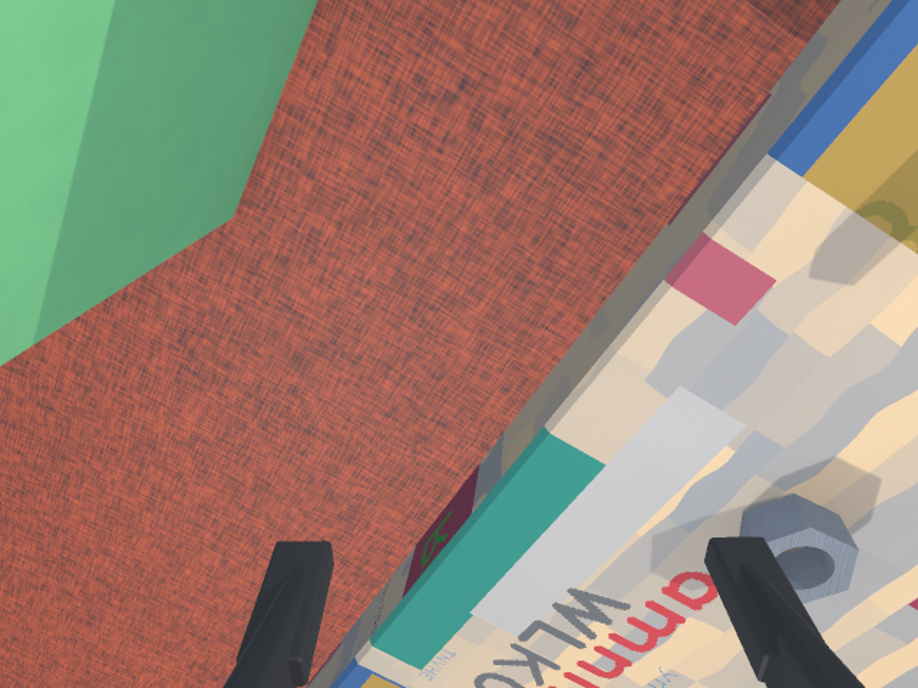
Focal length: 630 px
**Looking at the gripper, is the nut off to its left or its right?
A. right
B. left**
A. right

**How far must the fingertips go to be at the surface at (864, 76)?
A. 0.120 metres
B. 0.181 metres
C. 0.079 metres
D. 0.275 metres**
A. 0.120 metres

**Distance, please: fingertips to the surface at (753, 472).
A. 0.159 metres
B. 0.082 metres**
B. 0.082 metres

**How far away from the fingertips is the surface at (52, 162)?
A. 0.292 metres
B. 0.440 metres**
B. 0.440 metres

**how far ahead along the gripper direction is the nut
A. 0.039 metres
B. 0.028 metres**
B. 0.028 metres

